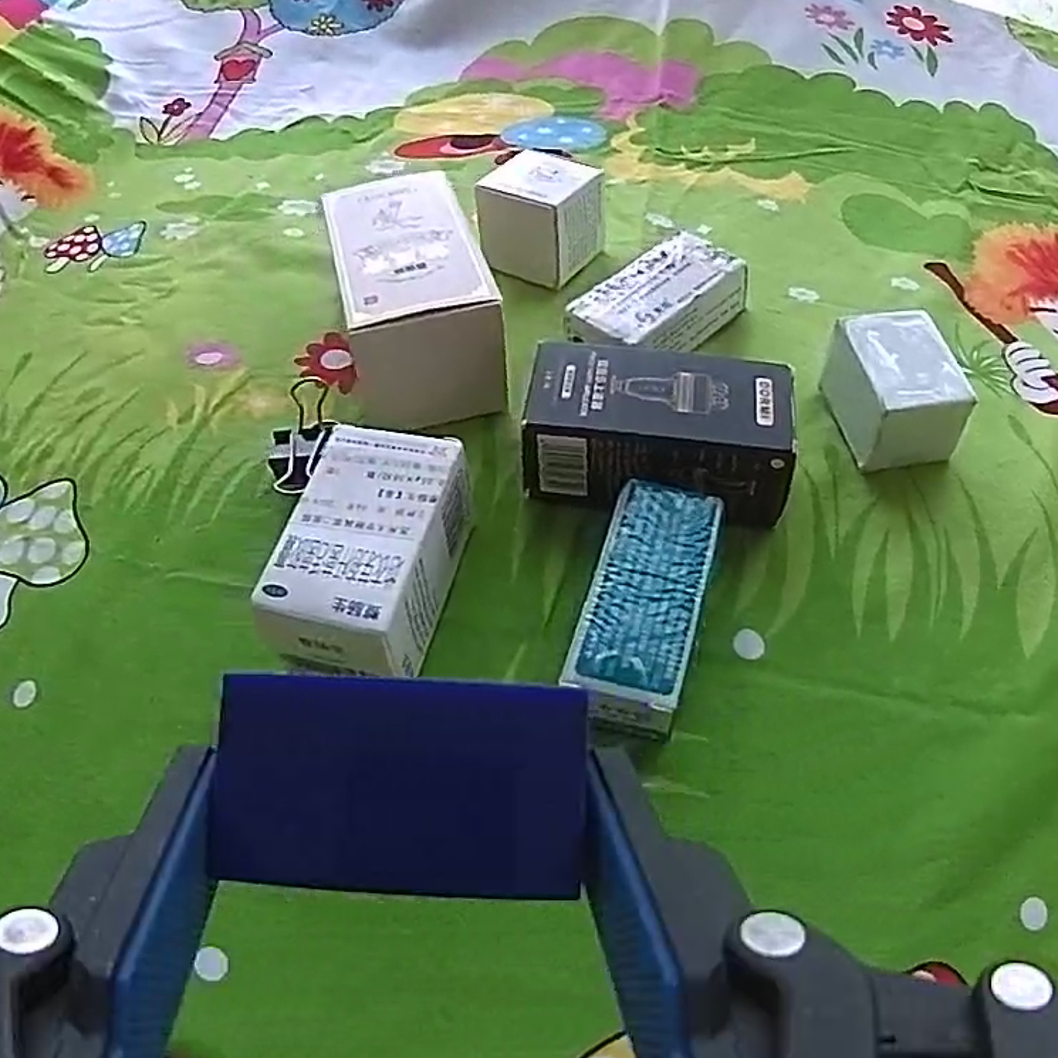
<question>Whats the length of the dark blue rectangular block at (345, 784)
Give it in cm.</question>
<answer>approximately 4.7 centimeters</answer>
<question>is the dark blue rectangular block at (345, 784) thinner than 6 centimeters across</question>
<answer>yes</answer>
<question>Camera distance of the white cube-shaped box at (898, 394) (cm)?</question>
<answer>approximately 25.0 centimeters</answer>
<question>Which one is less deep in the scene, the dark blue rectangular block at (345, 784) or the navy box at (605, 412)?</question>
<answer>the dark blue rectangular block</answer>
